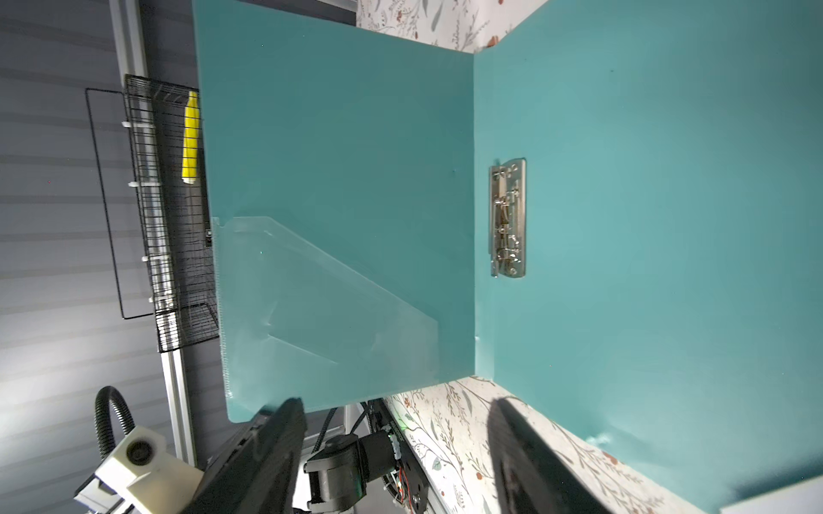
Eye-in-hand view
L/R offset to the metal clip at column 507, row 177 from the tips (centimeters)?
10.3 right
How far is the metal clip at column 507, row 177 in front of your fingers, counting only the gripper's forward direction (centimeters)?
19.9
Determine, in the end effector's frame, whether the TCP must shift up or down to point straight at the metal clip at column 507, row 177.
up
